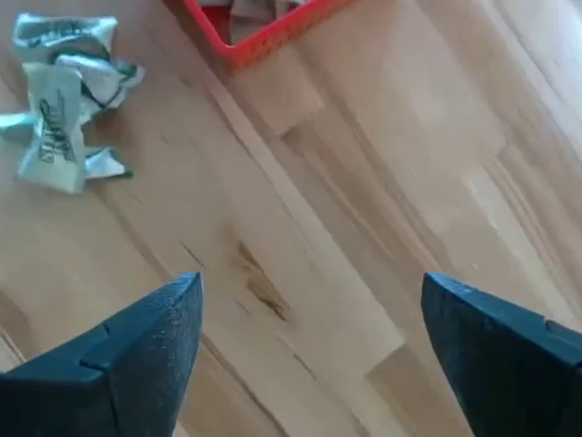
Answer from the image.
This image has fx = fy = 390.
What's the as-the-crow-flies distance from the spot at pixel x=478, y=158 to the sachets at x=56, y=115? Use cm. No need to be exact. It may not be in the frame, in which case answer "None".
24
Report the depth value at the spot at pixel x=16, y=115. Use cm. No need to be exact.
20
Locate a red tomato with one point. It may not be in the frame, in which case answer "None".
None
